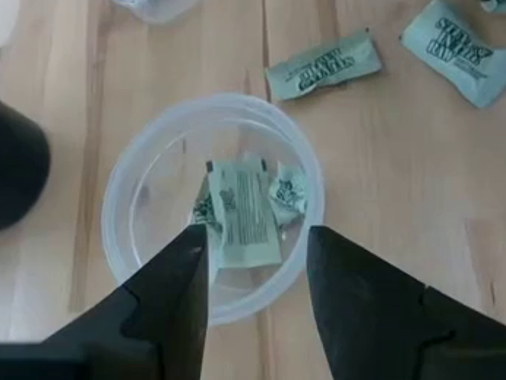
Relative to the stray packet at [480, 69], which way, right or left in the camera view, is the gripper's sideways misalignment? -> left
Someone sharing the camera's viewpoint is told to glance toward the stray packet at [480, 69]. With 12 o'clock straight ahead, should they glance nearer 9 o'clock or 3 o'clock? -> 3 o'clock
